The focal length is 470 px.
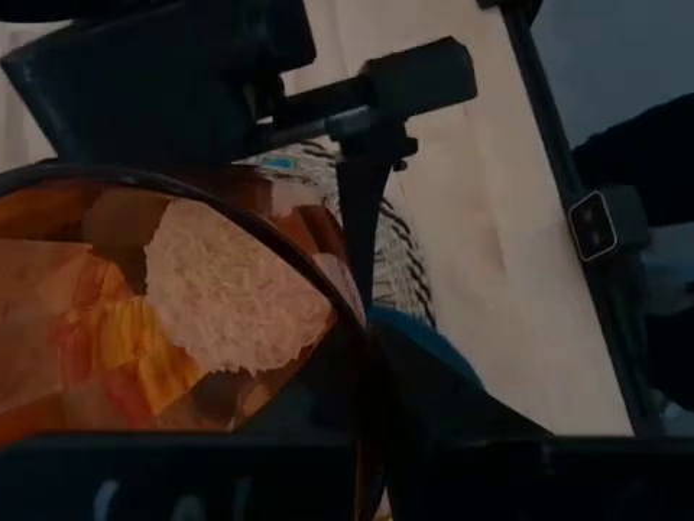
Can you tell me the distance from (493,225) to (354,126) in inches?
9.35

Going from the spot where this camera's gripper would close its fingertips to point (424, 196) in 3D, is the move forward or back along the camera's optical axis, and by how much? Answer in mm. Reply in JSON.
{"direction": "forward", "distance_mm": 281}

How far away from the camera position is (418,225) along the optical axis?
15.07 inches

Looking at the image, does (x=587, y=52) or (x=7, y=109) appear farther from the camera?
(x=587, y=52)

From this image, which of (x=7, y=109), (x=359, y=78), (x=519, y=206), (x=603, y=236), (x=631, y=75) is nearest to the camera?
(x=359, y=78)

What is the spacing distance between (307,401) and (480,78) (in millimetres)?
417

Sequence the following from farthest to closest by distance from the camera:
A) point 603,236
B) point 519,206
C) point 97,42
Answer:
point 519,206, point 603,236, point 97,42

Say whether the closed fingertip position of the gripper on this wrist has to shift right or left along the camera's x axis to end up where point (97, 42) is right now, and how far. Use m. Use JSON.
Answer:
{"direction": "left", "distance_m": 0.068}

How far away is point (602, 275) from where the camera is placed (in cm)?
36.2

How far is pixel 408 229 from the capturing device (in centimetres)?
37.8

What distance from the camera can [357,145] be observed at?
17.7 centimetres

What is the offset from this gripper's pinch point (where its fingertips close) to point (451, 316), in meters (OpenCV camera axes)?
(0.076, 0.023, 0.259)

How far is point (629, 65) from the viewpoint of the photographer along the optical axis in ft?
4.854

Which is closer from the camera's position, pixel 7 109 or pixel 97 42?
pixel 97 42

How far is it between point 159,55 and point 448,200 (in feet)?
0.999

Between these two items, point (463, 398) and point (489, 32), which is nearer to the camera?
point (463, 398)

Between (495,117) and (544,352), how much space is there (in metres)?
0.200

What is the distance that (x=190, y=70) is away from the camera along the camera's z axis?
0.112 meters

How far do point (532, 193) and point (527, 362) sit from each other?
5.36 inches

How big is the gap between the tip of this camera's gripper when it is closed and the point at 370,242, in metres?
0.087

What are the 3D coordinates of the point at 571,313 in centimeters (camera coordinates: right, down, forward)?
(17.4, 4.1, 37.0)

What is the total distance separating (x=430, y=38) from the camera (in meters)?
0.437

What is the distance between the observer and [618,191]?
1.087 ft

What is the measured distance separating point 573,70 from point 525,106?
128.3 centimetres

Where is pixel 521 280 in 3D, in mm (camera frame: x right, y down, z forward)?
(136, 15, 373)

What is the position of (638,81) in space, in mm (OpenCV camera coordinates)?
(887, -545, 1461)

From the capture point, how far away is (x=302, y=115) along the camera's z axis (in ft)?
0.584
